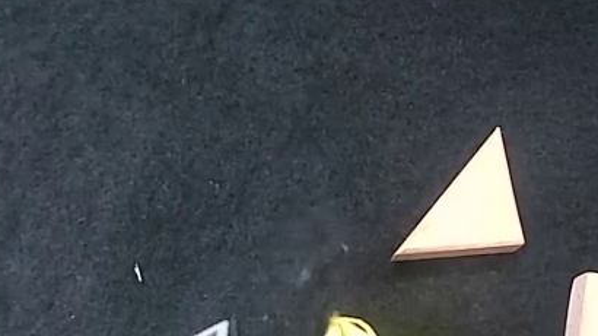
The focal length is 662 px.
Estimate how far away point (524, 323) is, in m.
0.175
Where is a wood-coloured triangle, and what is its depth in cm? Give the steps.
Pixel: (468, 206)
Opposite edges: (443, 191), (515, 250)
Apparent size = √((515 - 443)² + (250 - 191)²) = 93 px
Real size ≈ 2.4 cm
Distance = focal length × real size / apparent size = 662 × 2.4 / 93 = 17.1 cm
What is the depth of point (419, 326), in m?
0.173
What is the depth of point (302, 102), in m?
0.190
